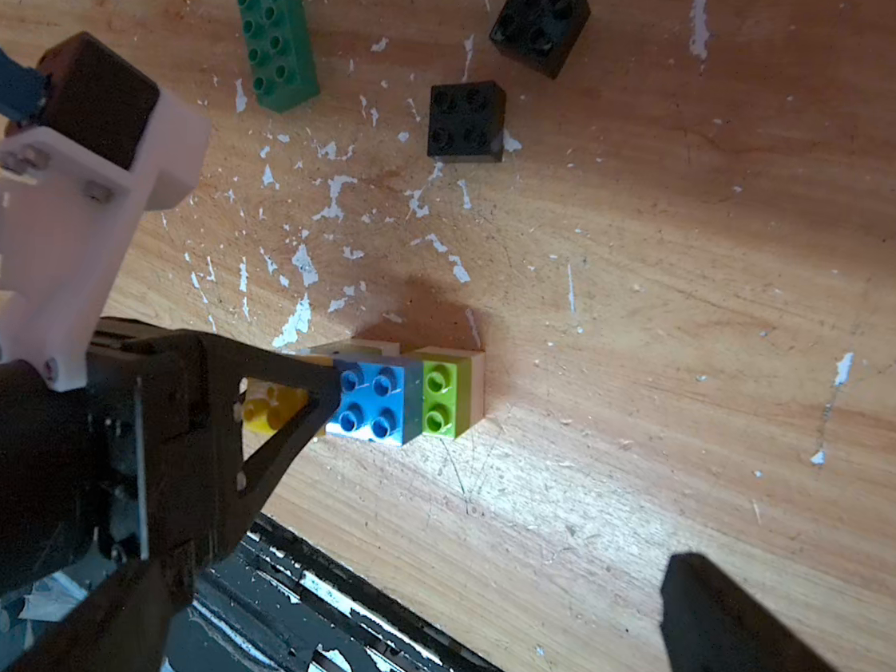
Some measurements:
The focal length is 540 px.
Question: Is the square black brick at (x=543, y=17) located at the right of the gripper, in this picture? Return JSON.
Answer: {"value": true}

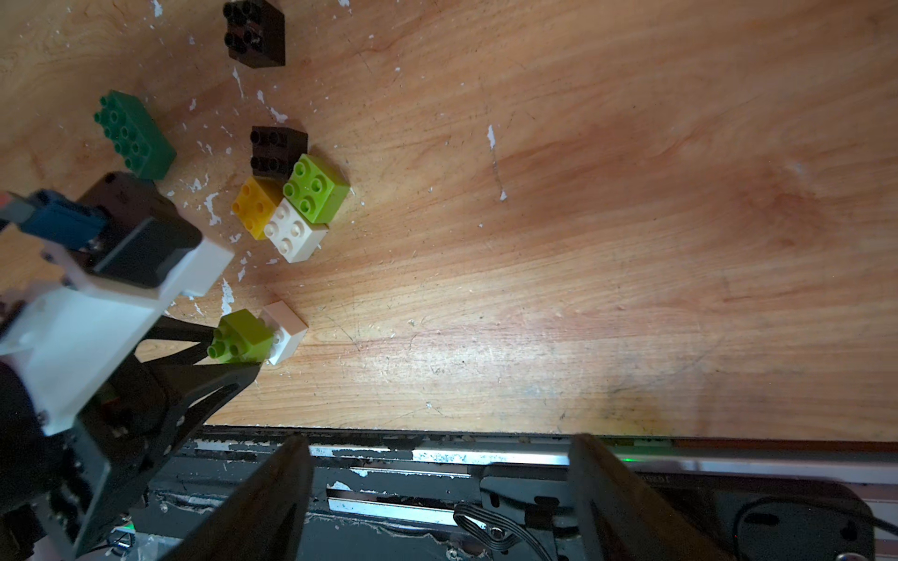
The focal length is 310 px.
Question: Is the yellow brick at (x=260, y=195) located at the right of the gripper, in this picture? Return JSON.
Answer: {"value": false}

